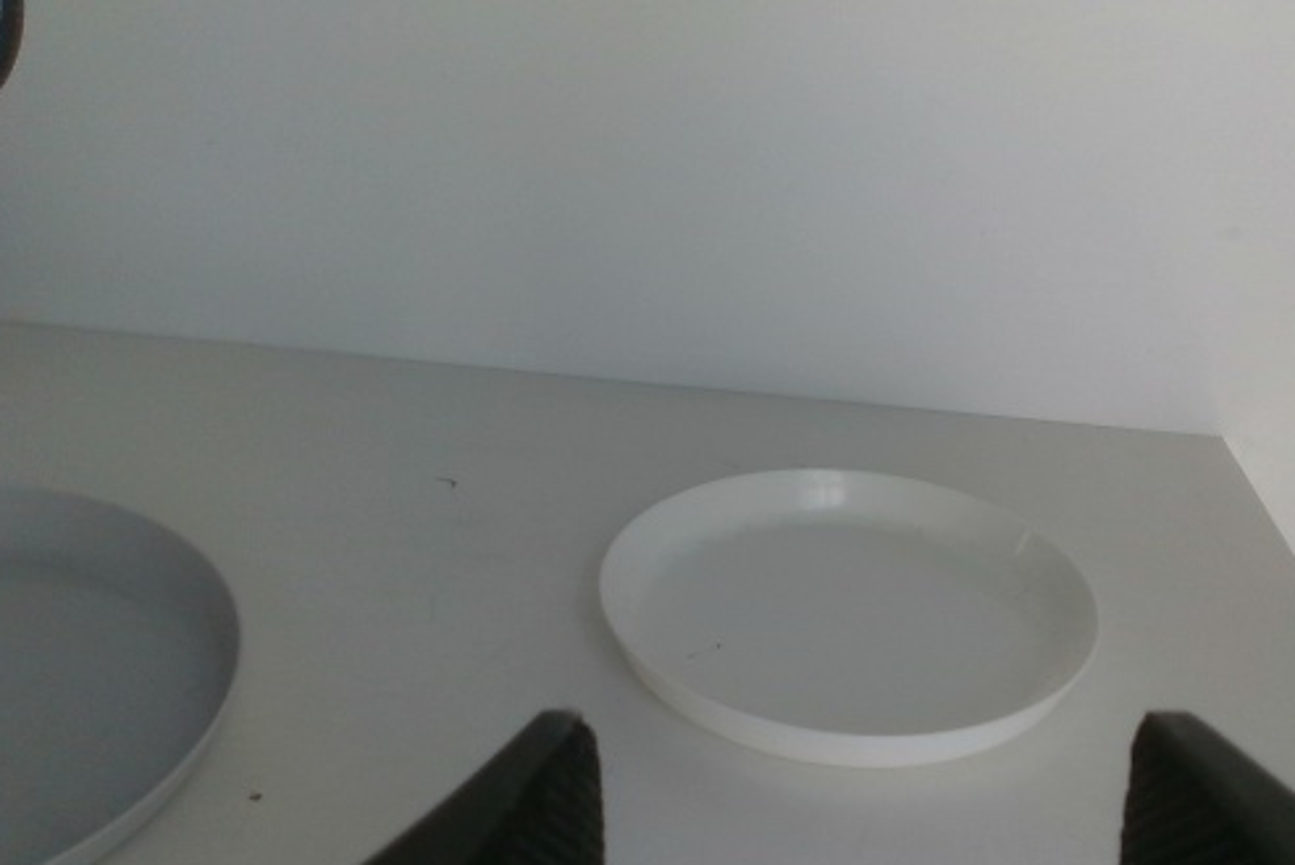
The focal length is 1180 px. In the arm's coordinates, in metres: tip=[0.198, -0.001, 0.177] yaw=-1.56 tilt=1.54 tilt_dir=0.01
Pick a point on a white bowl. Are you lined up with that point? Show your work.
White bowl: at (849, 611)
Spot straight below the gripper: below the image
Offset right in the image ≈ 0.015 m
Offset up in the image ≈ 0.311 m
Image right, in the arm's axes = (cos(yaw), sin(yaw)) = (cos(-1.56), sin(-1.56)) = (0.011, -1.000)
Image up, in the arm's axes = (-sin(yaw), cos(yaw)) = (1.000, 0.011)
Move = offset right · image right + offset up · image up = 0.015 · (0.011, -1.000) + 0.311 · (1.000, 0.011) = (0.311, -0.012) m
New position = tip + move = (0.198, -0.001) + (0.311, -0.012) = (0.509, -0.013) m
Length of the move = √(0.311² + (-0.012)²) = 0.311 m
Lined up (within 0.02 m)? 0.311 ≥ 0.02, so no
